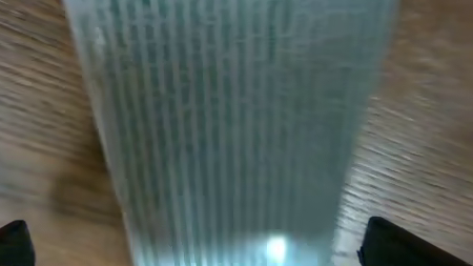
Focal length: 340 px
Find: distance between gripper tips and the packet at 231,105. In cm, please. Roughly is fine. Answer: 4 cm.
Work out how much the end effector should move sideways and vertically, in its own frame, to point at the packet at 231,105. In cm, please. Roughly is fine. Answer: 1 cm right; 4 cm up.
